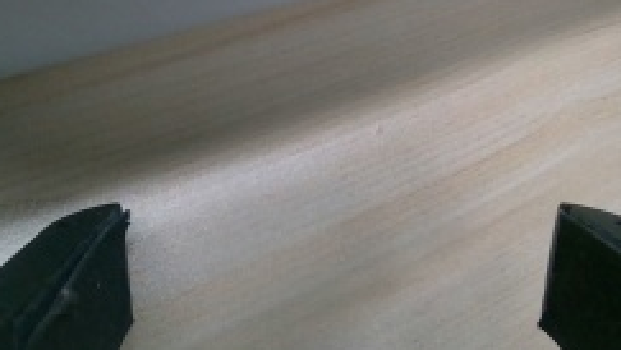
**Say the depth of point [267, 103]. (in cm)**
12.0 cm.

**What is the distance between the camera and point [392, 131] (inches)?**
5.1 in.

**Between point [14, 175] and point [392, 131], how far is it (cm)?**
7.9 cm.

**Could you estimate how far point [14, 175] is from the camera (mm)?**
98 mm.

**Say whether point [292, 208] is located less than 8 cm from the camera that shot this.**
No.

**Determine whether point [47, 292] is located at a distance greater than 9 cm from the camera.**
No.

